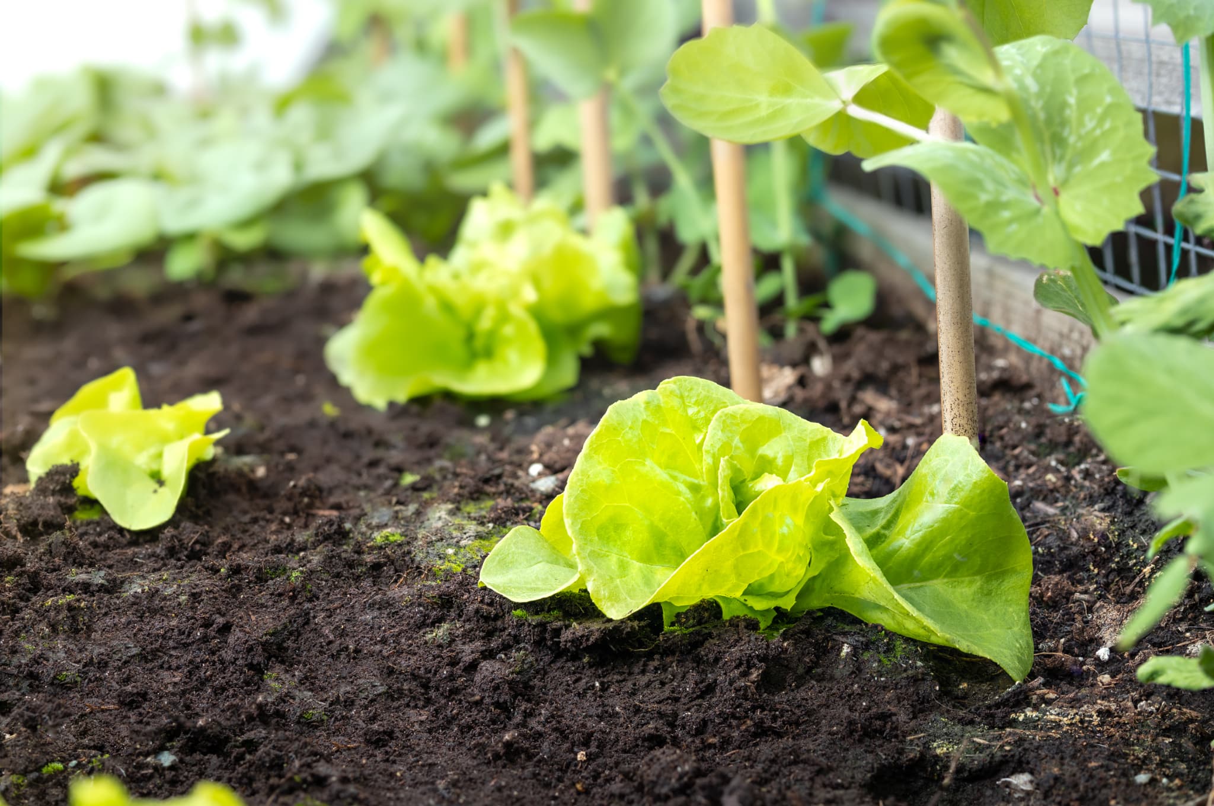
[request] Farther one, the wooden garden cane at x=953, y=304 or the green leaf at x=1066, y=148?
[reply] the wooden garden cane
[request] Distance of the pea seedling leaf at x=747, y=86 from the lens?
[reply] 45.6 centimetres
[request] Please check if the green leaf at x=1066, y=148's width goes beyond 13 centimetres.
[reply] no
[request] what is distance between the pea seedling leaf at x=747, y=86 and the green leaf at x=1066, y=148
[reply] 10.0 centimetres
[request] How wide is the wooden garden cane at x=953, y=304 where the fingers would close on it?
[reply] 1.2 centimetres
[request] What width must the gripper clear to close on the pea seedling leaf at x=747, y=86?
[reply] 3.6 centimetres
[request] Camera-to-plant stem at x=670, y=164 range?
[reply] 71.8 centimetres
